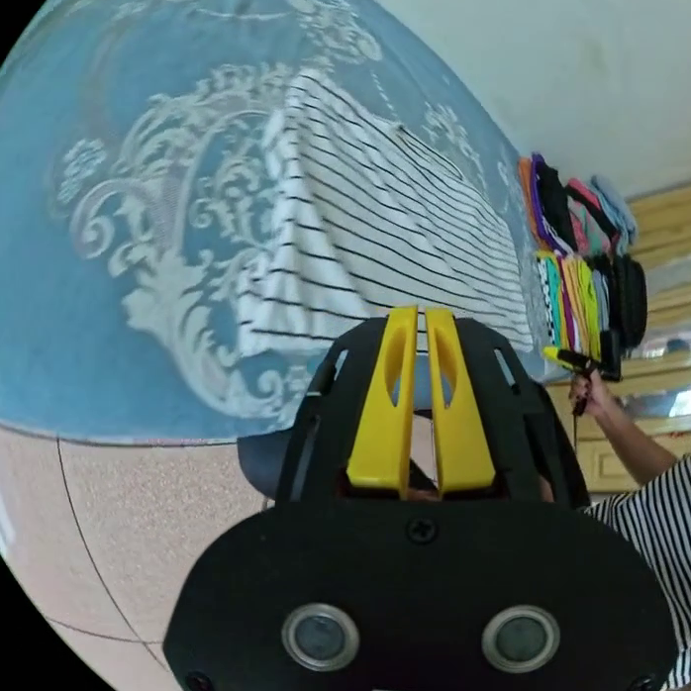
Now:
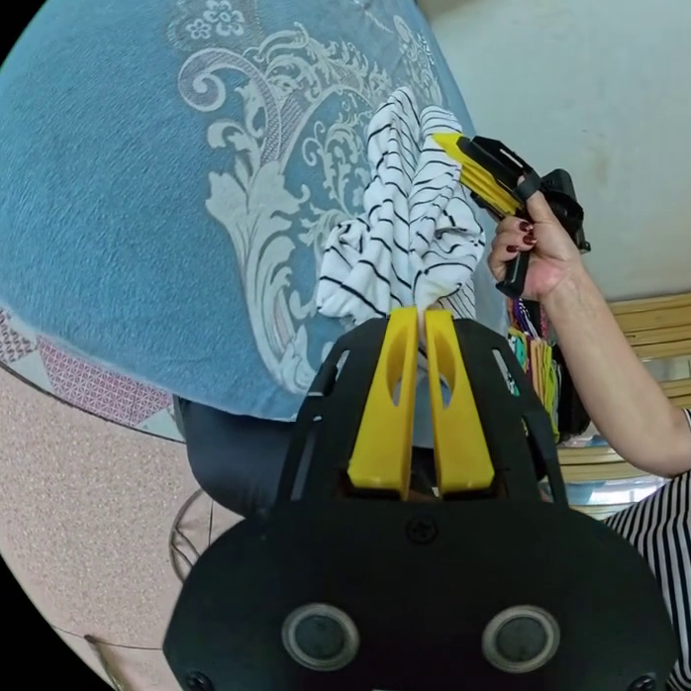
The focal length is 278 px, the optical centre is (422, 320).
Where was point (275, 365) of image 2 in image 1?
[223, 406]
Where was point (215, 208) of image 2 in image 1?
[136, 322]
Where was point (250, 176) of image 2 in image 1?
[154, 276]
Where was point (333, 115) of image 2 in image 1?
[218, 158]
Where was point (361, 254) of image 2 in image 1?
[266, 290]
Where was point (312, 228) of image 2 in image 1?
[222, 282]
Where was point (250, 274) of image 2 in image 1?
[179, 352]
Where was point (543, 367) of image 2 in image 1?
[580, 287]
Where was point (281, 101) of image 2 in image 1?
[159, 189]
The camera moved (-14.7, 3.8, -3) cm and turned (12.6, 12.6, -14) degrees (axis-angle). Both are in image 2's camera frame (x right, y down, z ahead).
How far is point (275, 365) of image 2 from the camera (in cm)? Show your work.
In image 1: (223, 406)
Lens distortion: too large to triangulate
Depth ≈ 18.8 cm
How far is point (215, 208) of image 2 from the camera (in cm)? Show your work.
In image 1: (136, 322)
Lens distortion: too large to triangulate
Depth ≈ 14.3 cm
